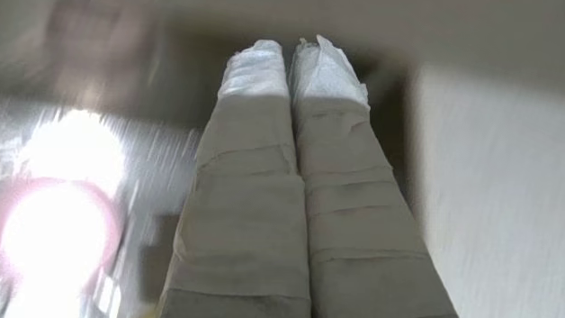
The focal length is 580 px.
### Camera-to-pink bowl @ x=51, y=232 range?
48.9 centimetres

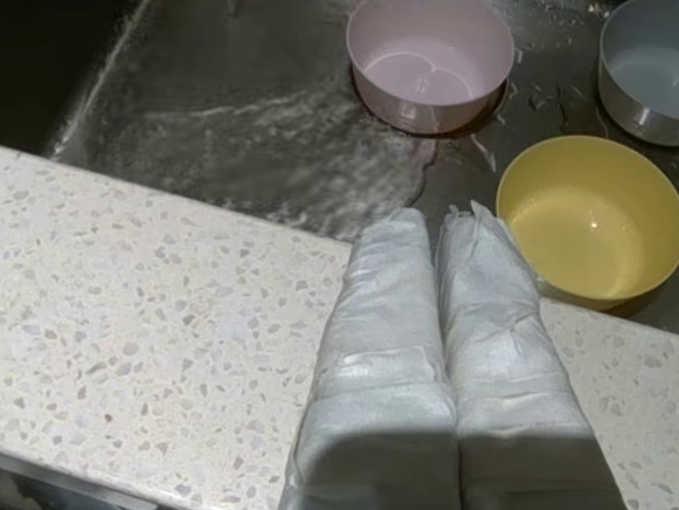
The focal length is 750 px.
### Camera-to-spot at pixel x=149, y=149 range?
49.1 centimetres

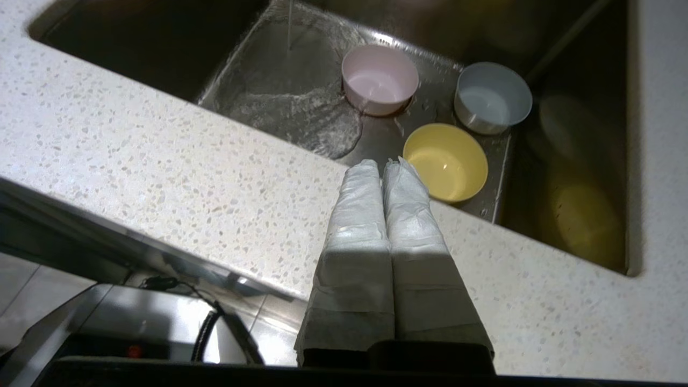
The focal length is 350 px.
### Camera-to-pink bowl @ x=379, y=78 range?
51.0 centimetres

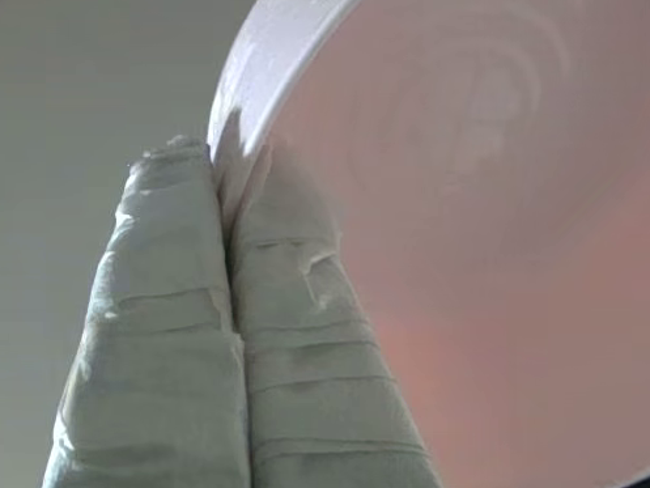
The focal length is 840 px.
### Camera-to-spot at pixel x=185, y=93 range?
52.0 centimetres

